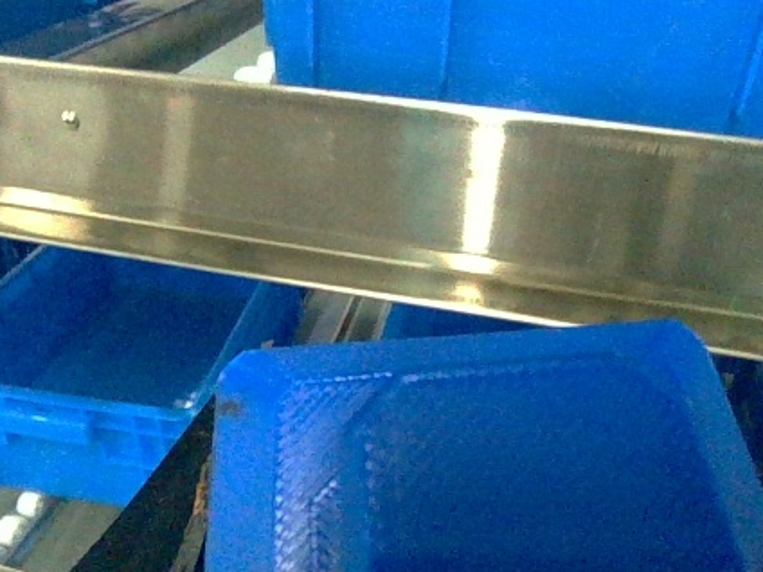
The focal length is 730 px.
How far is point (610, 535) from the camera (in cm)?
6.2
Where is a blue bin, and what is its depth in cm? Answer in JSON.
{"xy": [520, 484], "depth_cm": 6.3}
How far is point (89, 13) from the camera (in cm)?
45.6
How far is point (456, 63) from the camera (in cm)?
33.8
